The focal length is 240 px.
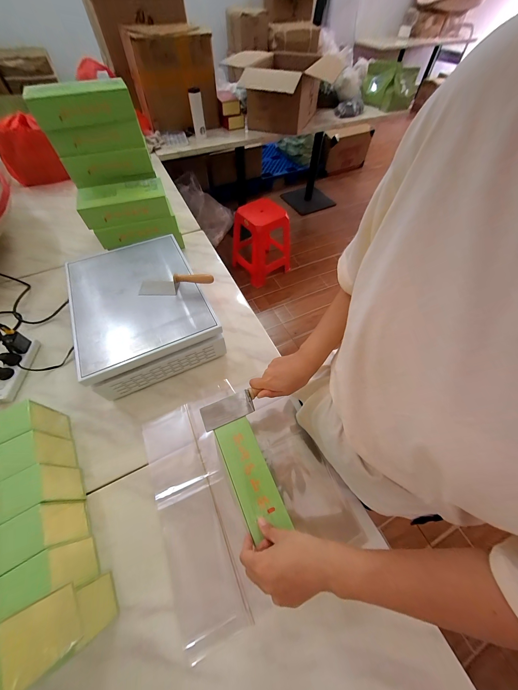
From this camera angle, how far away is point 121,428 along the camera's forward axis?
56.7cm

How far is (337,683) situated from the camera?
0.369m

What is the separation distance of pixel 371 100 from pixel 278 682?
2.966 metres

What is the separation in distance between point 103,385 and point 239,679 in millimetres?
558

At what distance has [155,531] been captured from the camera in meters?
0.468

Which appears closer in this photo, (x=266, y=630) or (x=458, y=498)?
(x=458, y=498)

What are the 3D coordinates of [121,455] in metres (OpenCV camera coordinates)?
(-0.313, 0.252, 0.540)

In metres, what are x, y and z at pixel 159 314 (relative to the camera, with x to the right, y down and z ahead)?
(-0.242, -0.075, 0.576)

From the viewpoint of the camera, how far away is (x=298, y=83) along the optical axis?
4.332 feet

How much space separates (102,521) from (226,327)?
521 millimetres

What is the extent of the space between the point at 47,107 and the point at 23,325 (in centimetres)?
58.5

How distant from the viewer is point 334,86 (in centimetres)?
174.0

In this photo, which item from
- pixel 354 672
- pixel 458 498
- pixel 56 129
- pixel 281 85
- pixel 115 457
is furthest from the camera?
pixel 281 85

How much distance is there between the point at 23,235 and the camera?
94.3 cm

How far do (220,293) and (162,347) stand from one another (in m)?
0.330

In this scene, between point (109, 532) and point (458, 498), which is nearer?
point (458, 498)

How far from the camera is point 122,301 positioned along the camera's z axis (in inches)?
23.19

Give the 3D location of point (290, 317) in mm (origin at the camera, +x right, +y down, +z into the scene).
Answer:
(220, -196, 1672)

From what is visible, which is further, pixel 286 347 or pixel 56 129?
pixel 286 347

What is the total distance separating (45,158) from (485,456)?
6.051ft

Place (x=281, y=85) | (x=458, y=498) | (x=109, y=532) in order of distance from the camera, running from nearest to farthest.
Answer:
(x=458, y=498)
(x=109, y=532)
(x=281, y=85)

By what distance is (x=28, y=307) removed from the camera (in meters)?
0.752

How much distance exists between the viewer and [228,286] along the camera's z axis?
0.817 m
